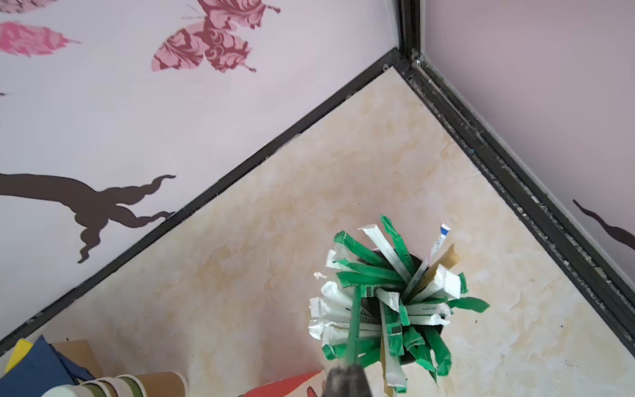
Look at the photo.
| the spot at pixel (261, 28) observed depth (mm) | 456 |
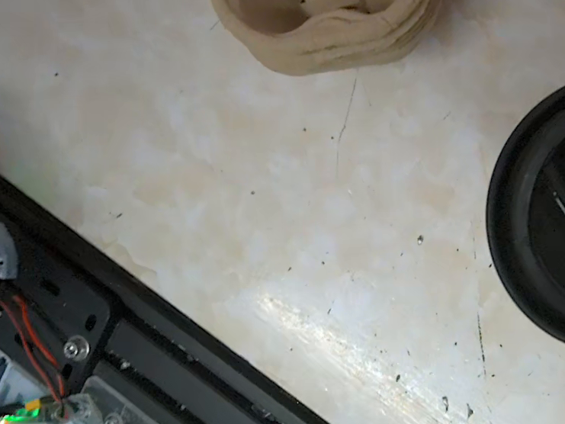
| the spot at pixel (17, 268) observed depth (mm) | 381 |
